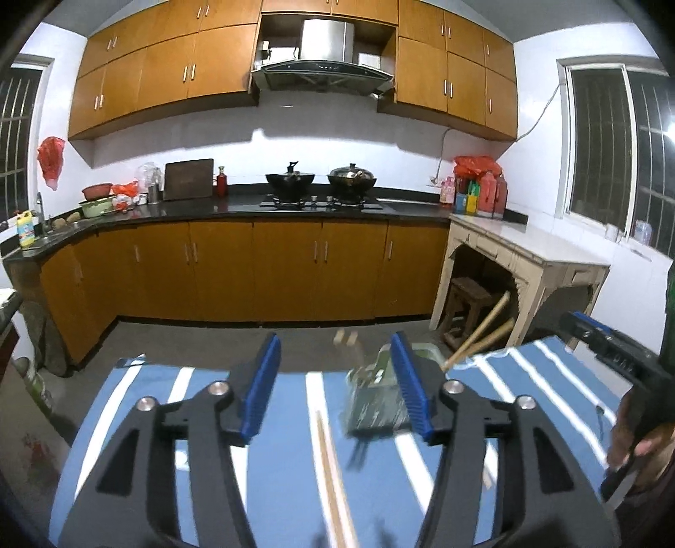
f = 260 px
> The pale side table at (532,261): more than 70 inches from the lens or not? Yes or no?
No.
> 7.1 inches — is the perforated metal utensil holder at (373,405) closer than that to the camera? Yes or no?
No.
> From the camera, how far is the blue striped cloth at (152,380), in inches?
15.2 inches.
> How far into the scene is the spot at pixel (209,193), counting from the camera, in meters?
1.657 meters.
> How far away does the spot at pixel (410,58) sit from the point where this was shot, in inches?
47.1 inches.
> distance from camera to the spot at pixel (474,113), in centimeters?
139.5 centimeters.
